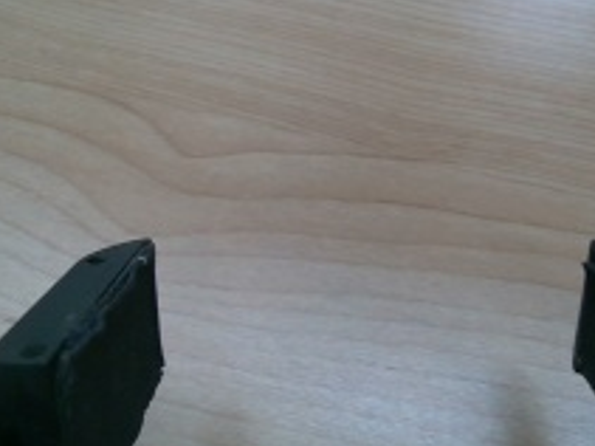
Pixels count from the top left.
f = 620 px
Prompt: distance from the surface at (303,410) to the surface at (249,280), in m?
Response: About 0.03 m

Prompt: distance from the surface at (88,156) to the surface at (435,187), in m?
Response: About 0.09 m

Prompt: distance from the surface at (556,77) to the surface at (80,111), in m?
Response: About 0.13 m

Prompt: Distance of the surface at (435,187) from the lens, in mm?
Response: About 147 mm

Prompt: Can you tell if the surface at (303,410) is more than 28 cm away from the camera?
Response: Nope

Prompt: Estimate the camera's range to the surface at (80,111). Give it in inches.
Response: About 7 in

